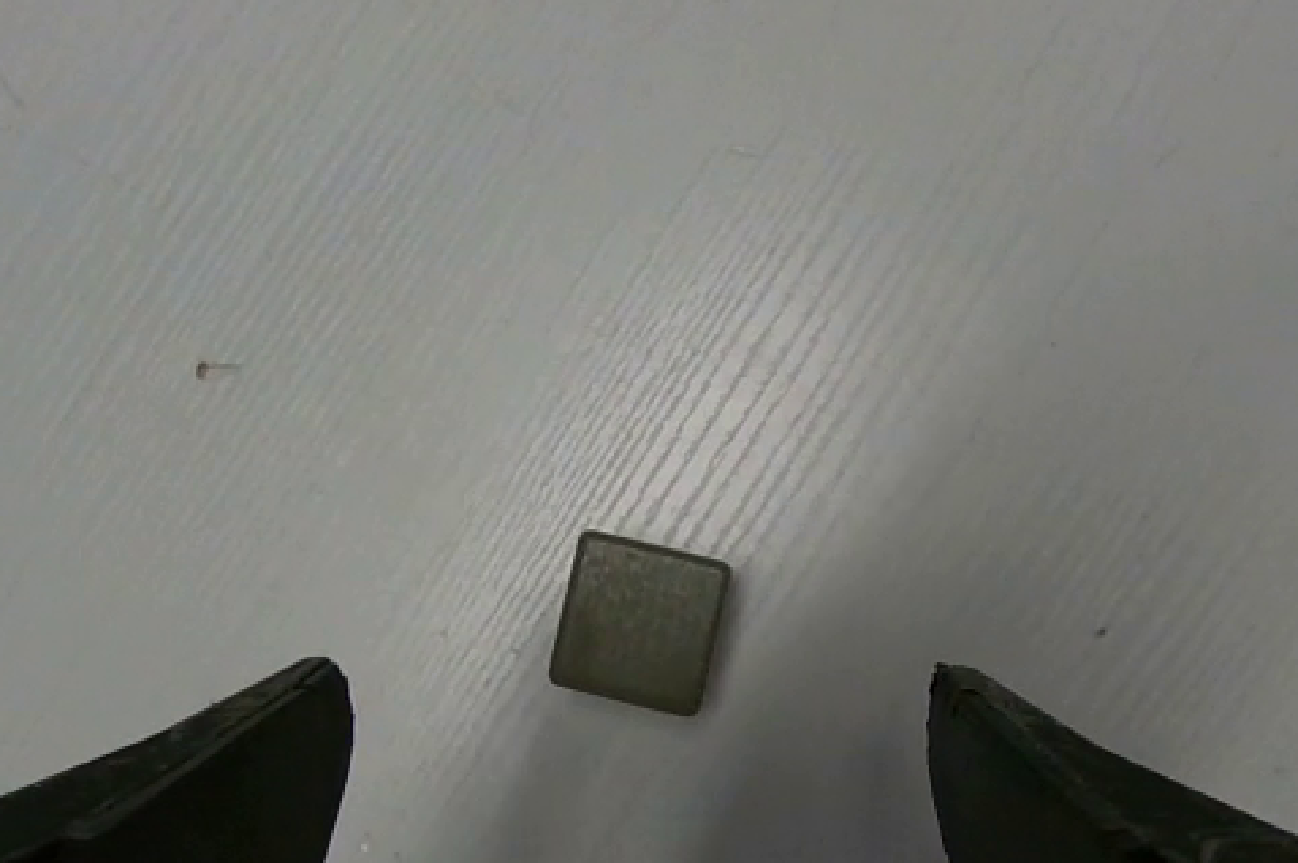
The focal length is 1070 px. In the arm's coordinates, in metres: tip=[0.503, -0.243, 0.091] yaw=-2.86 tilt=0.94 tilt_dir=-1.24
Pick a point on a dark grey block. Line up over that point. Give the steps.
Dark grey block: at (642, 614)
Spot straight below the gripper: (662, 673)
Error right in the picture ≈ -0.004 m
Error up in the picture ≈ 0.012 m
Picture right, in the arm's axes = (cos(yaw), sin(yaw)) = (cos(-2.86), sin(-2.86)) = (-0.961, -0.278)
Picture up, in the arm's axes = (-sin(yaw), cos(yaw)) = (0.278, -0.961)
Move = error right · picture right + error up · picture up = -0.004 · (-0.961, -0.278) + 0.012 · (0.278, -0.961) = (0.007, -0.010) m
Goal = tip + move = (0.503, -0.243) + (0.007, -0.010) = (0.510, -0.253) m
Distance to move = √(0.007² + (-0.010)²) = 0.012 m
Lined up before moving (within 0.02 m)? 0.012 < 0.02, so yes
